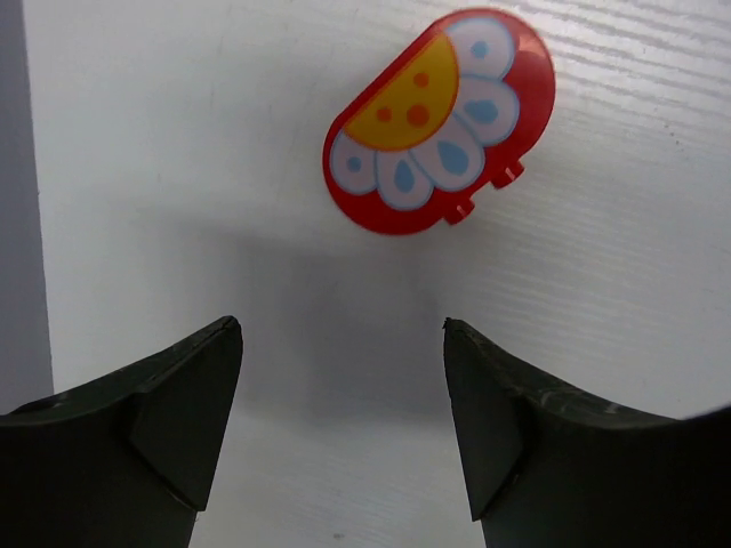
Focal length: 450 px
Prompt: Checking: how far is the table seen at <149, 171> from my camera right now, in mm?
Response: 167

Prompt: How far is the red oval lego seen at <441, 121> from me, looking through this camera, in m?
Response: 0.111

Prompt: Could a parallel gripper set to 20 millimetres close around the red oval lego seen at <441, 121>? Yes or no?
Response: no

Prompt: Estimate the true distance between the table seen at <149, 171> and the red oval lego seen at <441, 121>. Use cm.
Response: 11.4

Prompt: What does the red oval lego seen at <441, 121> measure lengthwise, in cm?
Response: 6.2

